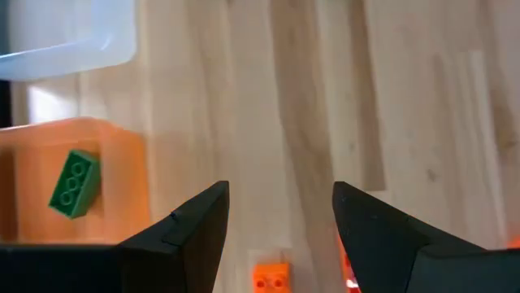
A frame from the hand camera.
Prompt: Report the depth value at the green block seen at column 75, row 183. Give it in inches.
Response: 10.4 in

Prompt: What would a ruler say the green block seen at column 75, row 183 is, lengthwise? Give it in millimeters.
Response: 68 mm

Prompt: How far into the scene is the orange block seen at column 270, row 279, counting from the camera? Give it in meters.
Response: 0.228 m

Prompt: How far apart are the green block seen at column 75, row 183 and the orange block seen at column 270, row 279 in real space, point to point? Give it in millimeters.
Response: 215 mm

